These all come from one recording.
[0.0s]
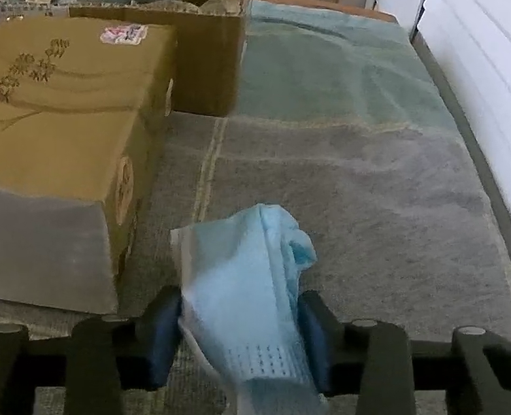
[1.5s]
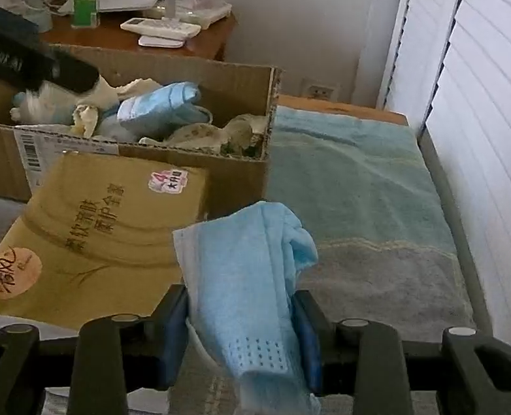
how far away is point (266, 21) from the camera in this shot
About 96.9 centimeters

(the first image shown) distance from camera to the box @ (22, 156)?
About 13.9 centimeters

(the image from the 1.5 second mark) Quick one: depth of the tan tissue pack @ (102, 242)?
About 22.2 centimeters

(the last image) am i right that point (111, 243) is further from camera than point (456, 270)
No

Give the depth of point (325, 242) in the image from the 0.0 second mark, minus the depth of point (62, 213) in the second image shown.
-3.4 centimeters

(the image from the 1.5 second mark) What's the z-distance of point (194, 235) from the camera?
About 14.3 centimeters

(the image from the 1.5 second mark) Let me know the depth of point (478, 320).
About 29.9 centimeters

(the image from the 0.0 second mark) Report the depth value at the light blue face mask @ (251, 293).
About 12.5 centimeters

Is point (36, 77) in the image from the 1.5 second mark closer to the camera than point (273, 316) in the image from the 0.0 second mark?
No

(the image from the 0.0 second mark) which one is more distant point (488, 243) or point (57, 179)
Point (488, 243)

